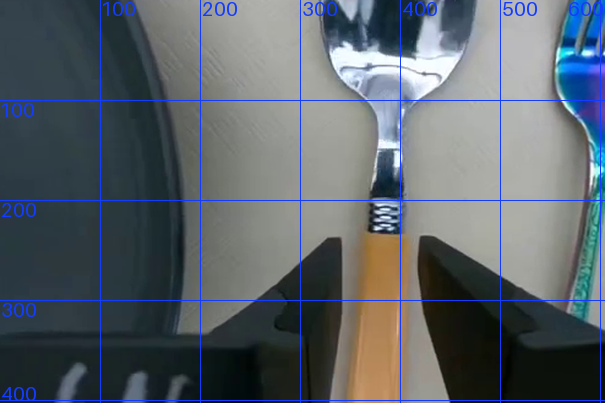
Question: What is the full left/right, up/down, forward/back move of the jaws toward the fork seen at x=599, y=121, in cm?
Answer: Right 6.6cm, up 3.2cm, forward 1.9cm.

